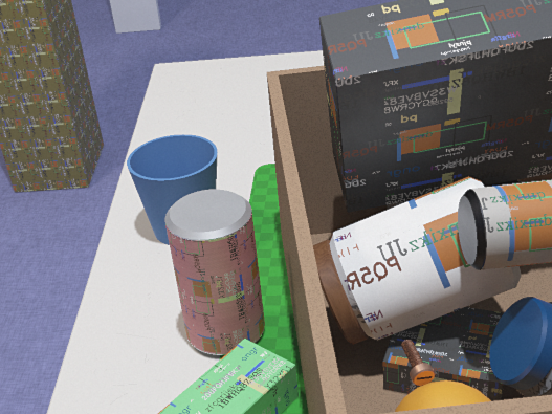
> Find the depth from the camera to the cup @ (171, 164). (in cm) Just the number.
82.0
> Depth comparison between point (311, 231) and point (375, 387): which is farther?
point (311, 231)
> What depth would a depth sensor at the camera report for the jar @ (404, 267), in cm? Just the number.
57.5
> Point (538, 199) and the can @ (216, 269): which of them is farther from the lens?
can @ (216, 269)
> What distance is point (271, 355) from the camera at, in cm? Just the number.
60.8
